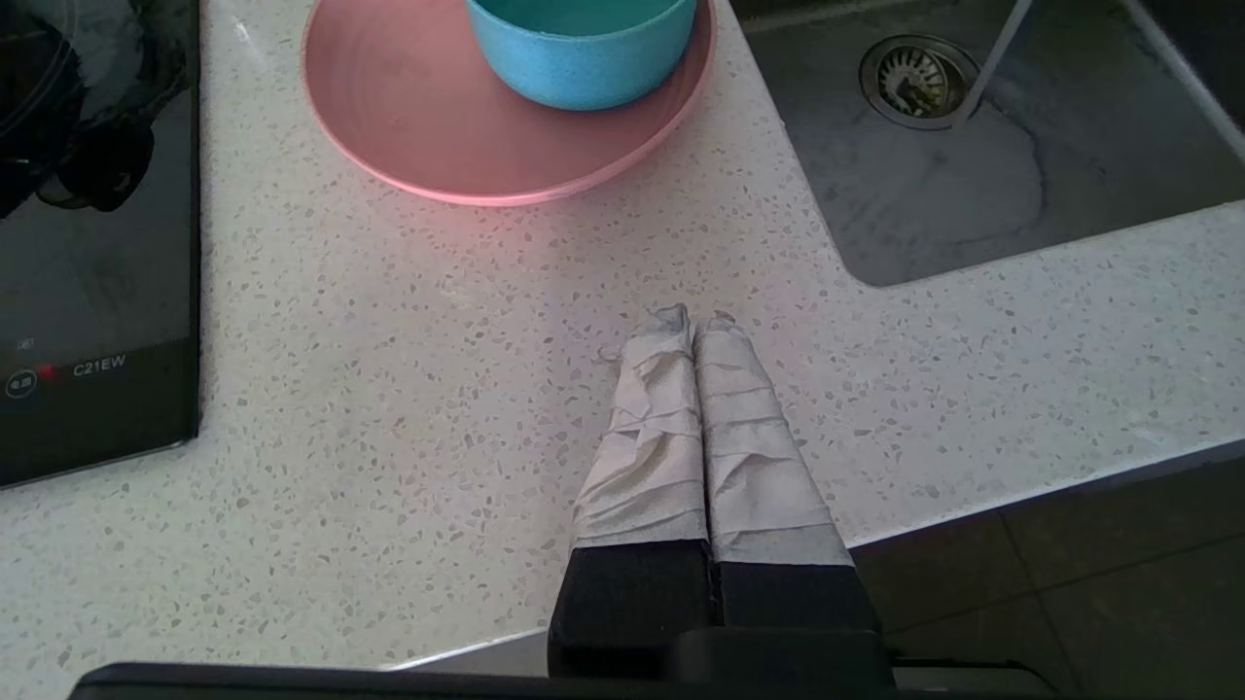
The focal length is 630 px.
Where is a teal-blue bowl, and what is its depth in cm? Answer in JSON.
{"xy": [582, 44], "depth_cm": 26.1}
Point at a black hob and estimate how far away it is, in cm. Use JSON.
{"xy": [88, 254], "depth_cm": 29.4}
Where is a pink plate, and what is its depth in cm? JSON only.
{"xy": [439, 126], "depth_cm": 31.1}
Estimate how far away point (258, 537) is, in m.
0.255
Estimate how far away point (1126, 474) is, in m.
0.251
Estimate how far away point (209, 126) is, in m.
0.325
